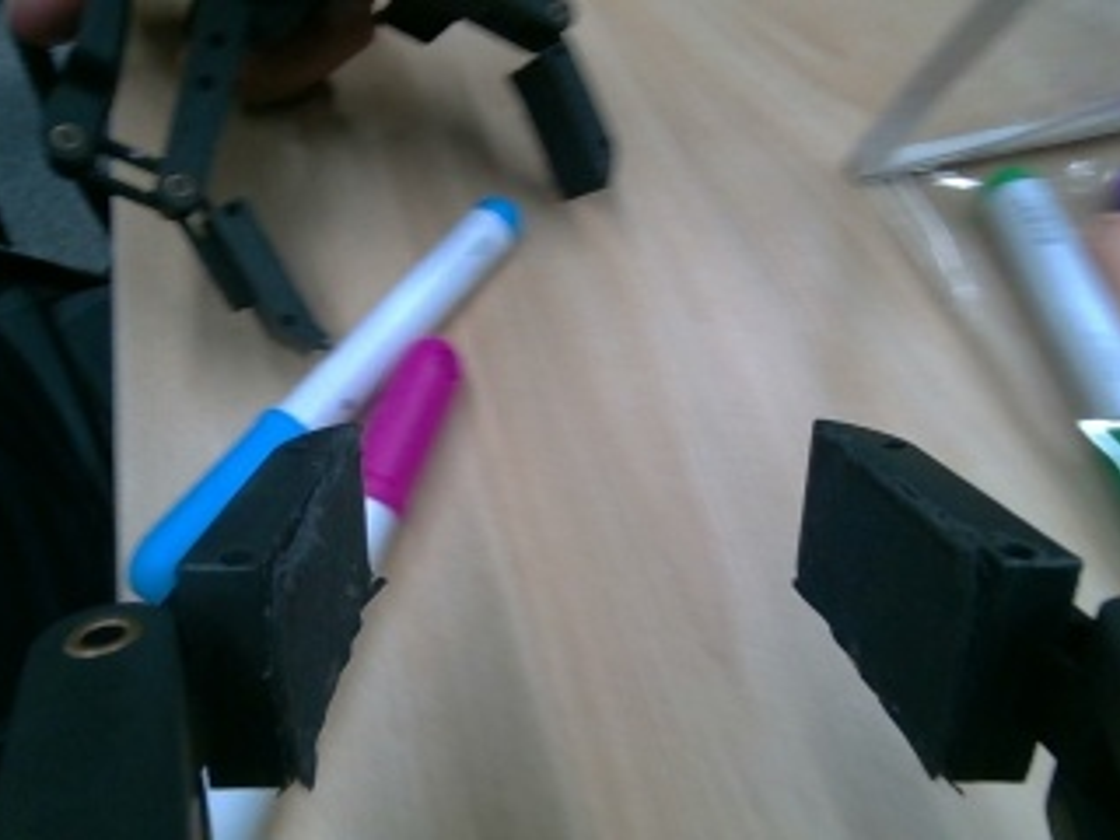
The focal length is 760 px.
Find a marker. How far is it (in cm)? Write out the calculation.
Position in the image: (327, 397)
Endpoints: (133, 588), (517, 210)
Size in pixels = sqrt((517 - 133)^2 + (588 - 210)^2) = 539 px
True size ≈ 13.3 cm
Distance = focal length * true size / size in pixels = 760 * 13.3 / 539 = 18.8 cm
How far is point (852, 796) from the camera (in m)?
0.15
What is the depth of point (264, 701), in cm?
6.7
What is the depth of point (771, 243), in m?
0.23
